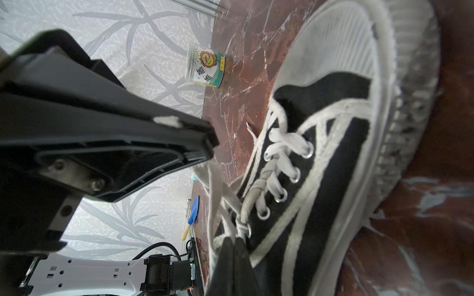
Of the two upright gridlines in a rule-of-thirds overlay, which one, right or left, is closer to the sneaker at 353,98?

right

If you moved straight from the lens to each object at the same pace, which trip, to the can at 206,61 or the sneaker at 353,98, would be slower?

the can

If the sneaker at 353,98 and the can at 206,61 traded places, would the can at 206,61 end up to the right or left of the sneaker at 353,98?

right

